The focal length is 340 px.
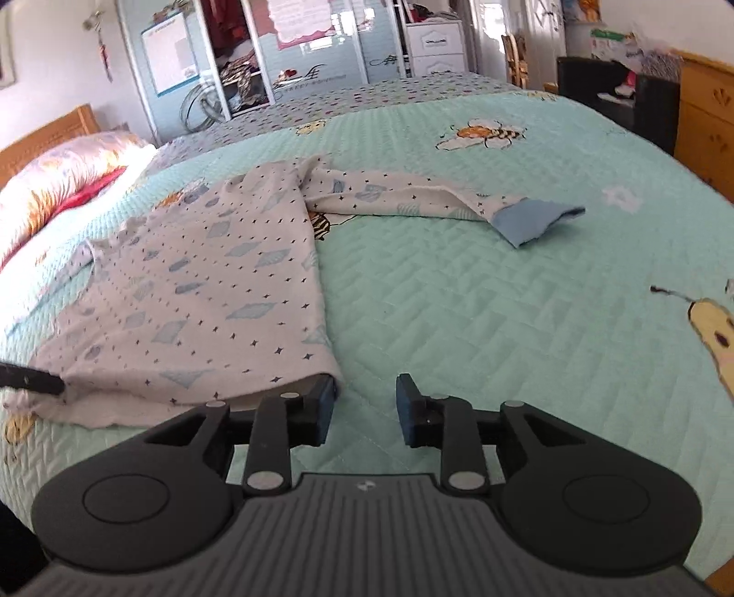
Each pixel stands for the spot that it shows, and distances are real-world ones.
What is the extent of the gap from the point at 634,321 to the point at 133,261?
523 millimetres

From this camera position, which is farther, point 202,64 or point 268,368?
point 202,64

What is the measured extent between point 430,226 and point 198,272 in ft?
0.730

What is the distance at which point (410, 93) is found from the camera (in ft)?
3.172

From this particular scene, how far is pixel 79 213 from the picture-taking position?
0.883 meters

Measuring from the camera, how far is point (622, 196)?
0.273 m

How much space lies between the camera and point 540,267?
0.218m

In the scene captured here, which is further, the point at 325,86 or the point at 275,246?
the point at 325,86

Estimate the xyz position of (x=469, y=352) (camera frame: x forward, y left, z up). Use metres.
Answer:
(0.178, -0.054, -0.028)

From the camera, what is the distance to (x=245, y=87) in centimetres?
211.8

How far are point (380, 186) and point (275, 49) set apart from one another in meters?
2.337

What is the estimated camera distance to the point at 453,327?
0.195m

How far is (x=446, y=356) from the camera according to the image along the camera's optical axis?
0.588 ft

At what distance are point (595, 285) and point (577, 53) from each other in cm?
251.7

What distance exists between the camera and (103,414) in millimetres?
183

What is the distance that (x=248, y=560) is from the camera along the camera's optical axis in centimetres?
3.7

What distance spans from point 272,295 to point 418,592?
0.230 metres

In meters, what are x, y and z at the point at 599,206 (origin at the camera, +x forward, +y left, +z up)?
(0.265, -0.222, 0.089)

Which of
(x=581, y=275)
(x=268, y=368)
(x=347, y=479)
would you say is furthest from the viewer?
(x=581, y=275)

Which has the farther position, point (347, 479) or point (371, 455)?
point (371, 455)

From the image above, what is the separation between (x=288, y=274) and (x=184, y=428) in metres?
0.195

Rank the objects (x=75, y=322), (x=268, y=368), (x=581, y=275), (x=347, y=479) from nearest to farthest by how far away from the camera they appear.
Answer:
(x=347, y=479), (x=268, y=368), (x=581, y=275), (x=75, y=322)

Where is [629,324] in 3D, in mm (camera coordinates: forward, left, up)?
(162, -157, -15)
